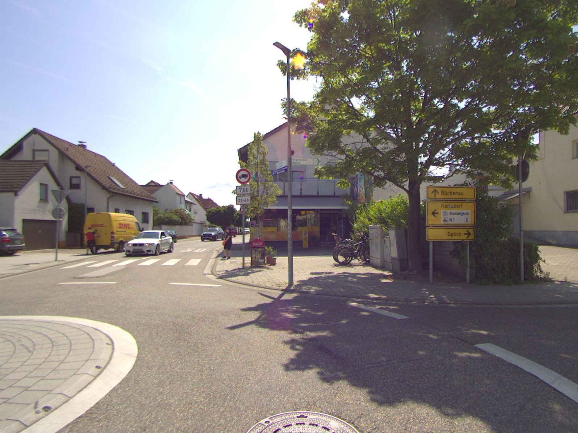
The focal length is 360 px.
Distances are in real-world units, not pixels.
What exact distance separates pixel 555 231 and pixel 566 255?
805cm

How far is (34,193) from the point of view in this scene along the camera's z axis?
25.6 metres

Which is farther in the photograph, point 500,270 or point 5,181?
point 5,181

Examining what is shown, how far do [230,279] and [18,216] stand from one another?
2125 cm

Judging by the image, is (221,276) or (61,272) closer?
(221,276)

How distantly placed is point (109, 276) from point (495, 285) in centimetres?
1079

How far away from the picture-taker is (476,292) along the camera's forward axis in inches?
321

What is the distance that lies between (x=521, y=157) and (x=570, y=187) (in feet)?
49.0

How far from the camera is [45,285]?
359 inches

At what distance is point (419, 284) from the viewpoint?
350 inches

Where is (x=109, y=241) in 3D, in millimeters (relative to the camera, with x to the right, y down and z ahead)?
(-11689, 1574, 23495)

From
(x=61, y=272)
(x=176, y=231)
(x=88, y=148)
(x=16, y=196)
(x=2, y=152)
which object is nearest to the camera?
(x=61, y=272)

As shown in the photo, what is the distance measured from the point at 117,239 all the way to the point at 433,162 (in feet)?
69.6

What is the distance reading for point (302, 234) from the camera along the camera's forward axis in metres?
24.9

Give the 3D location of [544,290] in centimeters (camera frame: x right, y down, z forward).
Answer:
(590, 164, 806)

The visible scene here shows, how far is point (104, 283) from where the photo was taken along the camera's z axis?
946cm

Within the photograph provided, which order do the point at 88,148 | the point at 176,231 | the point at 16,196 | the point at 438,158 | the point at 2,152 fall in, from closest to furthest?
the point at 438,158 < the point at 16,196 < the point at 2,152 < the point at 88,148 < the point at 176,231

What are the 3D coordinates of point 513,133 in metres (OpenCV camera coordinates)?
(6.26, -2.22, 9.78)

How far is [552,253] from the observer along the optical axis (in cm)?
1626

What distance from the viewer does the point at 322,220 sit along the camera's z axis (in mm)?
33836

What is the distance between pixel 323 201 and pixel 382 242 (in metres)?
10.2

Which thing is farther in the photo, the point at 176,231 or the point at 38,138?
the point at 176,231

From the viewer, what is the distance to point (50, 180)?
27.5 meters
